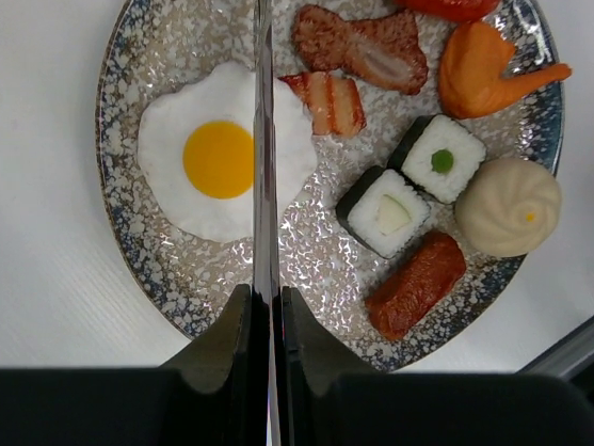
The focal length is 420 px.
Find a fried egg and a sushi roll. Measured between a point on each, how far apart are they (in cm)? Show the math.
Fried egg: at (194, 155), depth ≈ 20.9 cm
Sushi roll: at (381, 209), depth ≈ 23.0 cm
Gap across the image ≈ 10.2 cm
Depth gap = 23.0 − 20.9 = 2.1 cm
Straight-line distance = √(gap across the image² + depth gap²) = √(10.2² + 2.1²) = 10.4 cm
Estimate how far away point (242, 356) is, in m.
0.087
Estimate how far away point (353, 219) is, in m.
0.228
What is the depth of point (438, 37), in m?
0.237
